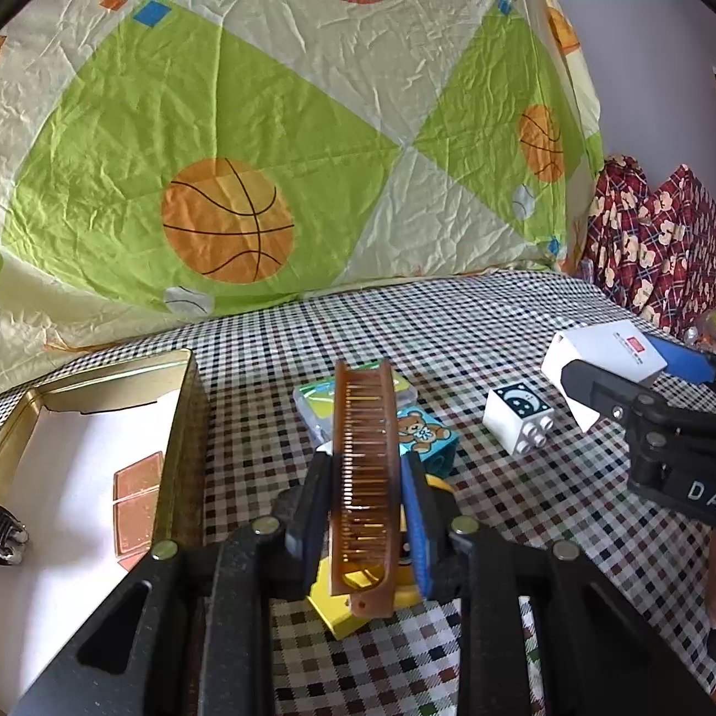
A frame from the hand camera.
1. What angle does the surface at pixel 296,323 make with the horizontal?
about 0°
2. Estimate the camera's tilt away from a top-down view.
about 60°
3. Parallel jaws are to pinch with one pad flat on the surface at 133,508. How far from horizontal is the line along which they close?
about 86°
